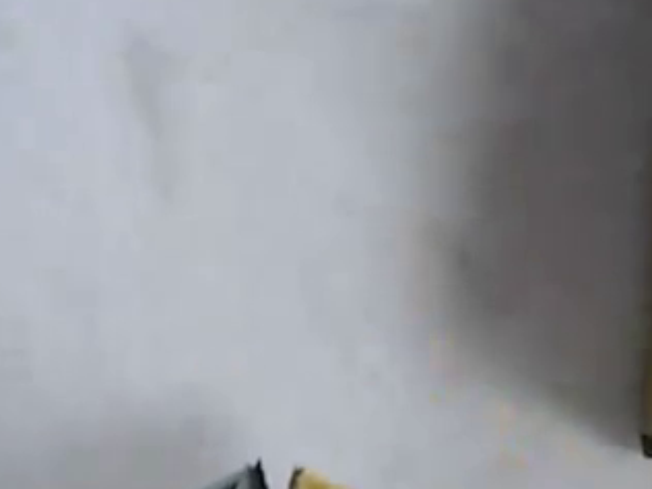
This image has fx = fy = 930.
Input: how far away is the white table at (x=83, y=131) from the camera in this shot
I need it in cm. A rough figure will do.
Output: Around 16 centimetres
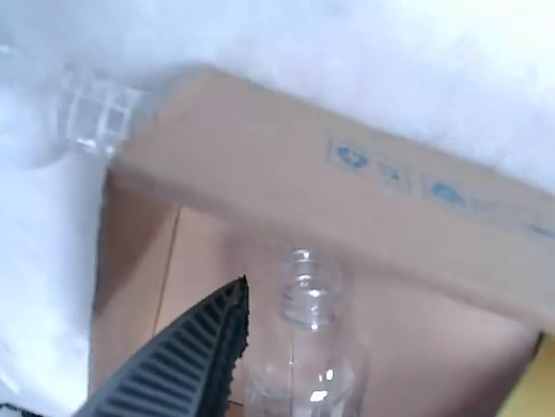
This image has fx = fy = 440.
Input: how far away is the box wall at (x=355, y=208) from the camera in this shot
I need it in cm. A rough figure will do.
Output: Around 9 centimetres
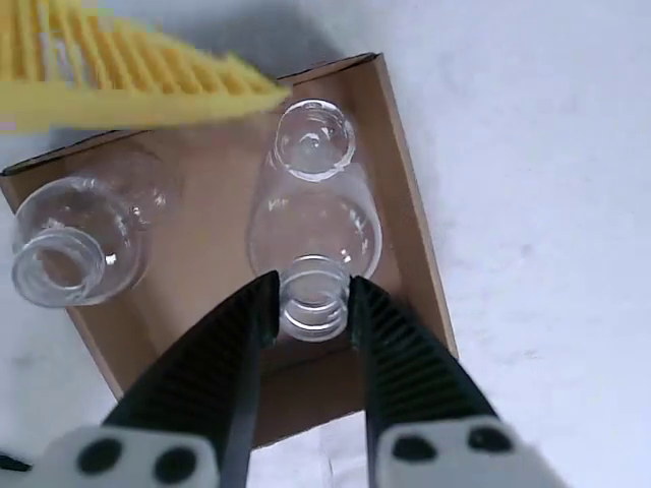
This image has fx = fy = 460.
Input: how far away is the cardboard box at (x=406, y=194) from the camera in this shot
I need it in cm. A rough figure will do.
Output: Around 21 centimetres
